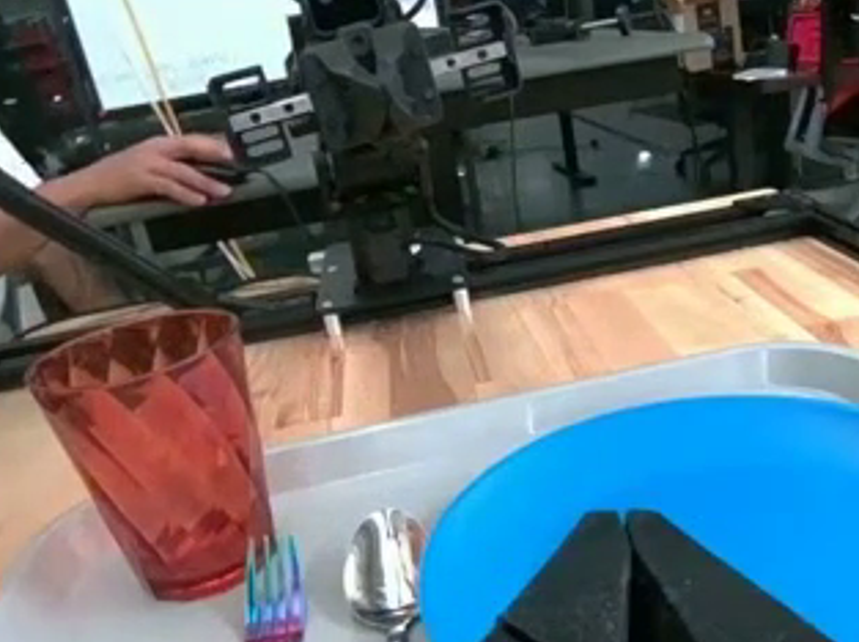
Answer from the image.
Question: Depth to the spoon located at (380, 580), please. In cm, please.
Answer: Around 37 cm.

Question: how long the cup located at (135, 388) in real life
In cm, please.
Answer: Around 13 cm.

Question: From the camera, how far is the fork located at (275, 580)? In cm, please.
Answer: Around 39 cm.

